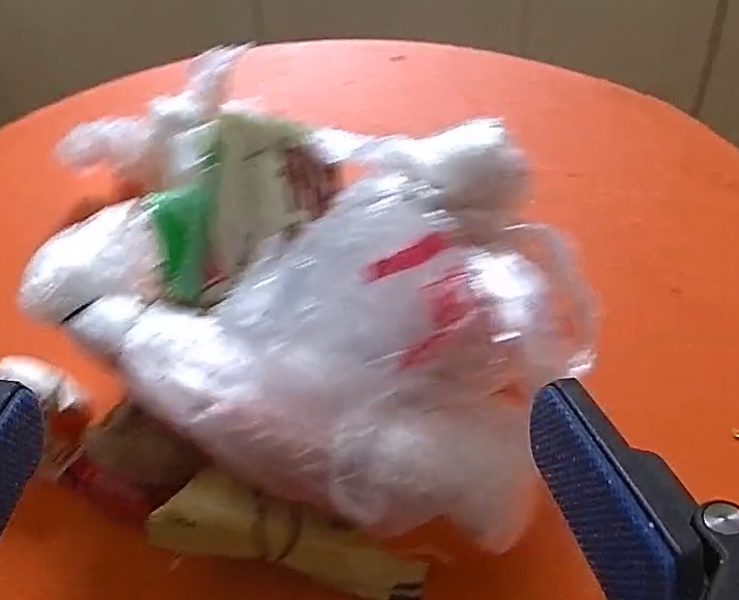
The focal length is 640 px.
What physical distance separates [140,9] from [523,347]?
862 mm

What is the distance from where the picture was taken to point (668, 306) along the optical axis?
232 mm

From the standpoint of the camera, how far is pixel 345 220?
0.150 meters

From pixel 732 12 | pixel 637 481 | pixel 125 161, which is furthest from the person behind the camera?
pixel 732 12

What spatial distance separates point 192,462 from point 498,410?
0.090 metres

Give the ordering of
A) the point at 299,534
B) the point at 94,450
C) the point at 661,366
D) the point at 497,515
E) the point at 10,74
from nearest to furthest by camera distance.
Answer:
the point at 497,515
the point at 299,534
the point at 94,450
the point at 661,366
the point at 10,74

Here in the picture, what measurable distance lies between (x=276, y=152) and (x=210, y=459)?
0.336 ft

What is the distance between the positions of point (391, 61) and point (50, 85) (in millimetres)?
756

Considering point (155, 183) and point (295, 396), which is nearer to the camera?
point (295, 396)

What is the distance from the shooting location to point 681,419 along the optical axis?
0.671 ft

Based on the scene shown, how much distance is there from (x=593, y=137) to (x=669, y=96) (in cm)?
103.8

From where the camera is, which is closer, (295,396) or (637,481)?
(637,481)

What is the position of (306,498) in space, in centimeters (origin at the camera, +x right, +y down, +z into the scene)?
(-1.5, 5.2, 16.1)

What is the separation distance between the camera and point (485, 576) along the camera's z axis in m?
0.181

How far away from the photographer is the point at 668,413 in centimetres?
20.7

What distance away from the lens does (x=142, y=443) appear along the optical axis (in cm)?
18.2

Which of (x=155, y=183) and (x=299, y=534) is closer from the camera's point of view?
(x=299, y=534)

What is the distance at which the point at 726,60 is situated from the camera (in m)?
1.046

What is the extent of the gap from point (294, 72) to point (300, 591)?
27.0 centimetres

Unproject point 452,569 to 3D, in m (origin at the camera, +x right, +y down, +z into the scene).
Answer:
(0.027, 0.083, 0.183)

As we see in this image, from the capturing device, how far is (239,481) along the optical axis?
171 mm

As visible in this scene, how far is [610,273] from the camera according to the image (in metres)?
0.244

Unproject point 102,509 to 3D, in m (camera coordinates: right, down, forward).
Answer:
(-0.088, 0.074, 0.197)
